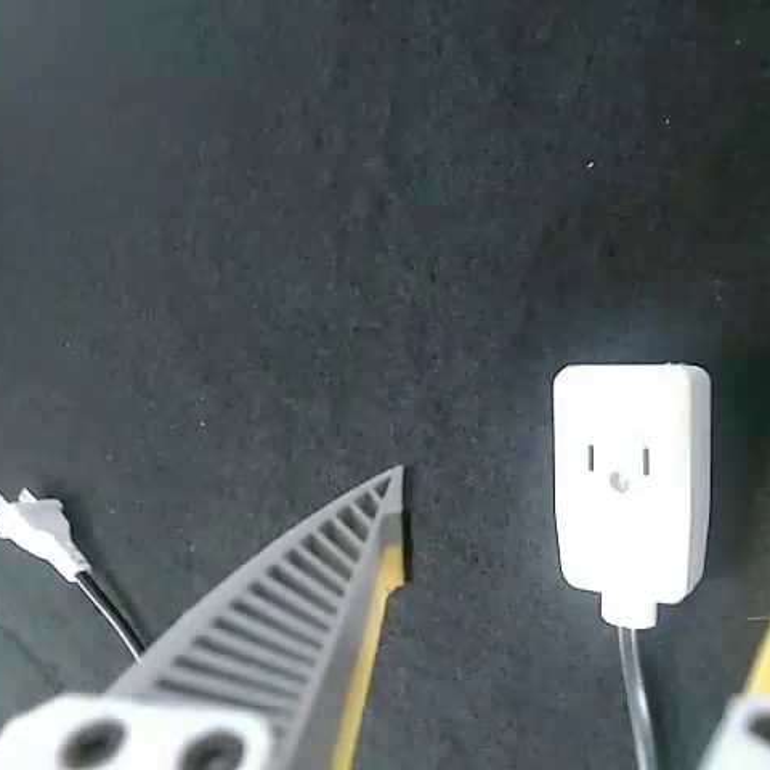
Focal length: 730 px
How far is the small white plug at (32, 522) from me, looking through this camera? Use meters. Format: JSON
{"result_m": 0.286}
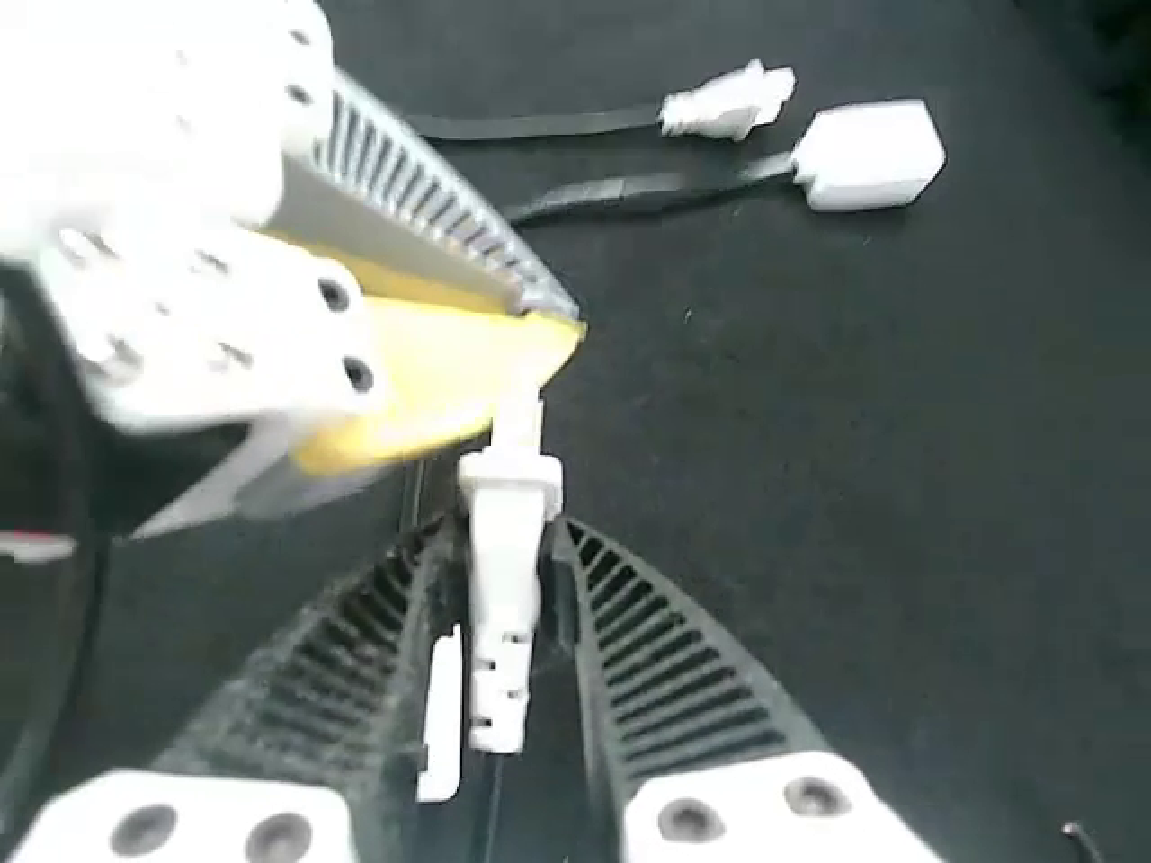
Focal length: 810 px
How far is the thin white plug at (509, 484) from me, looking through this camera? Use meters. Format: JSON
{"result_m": 0.121}
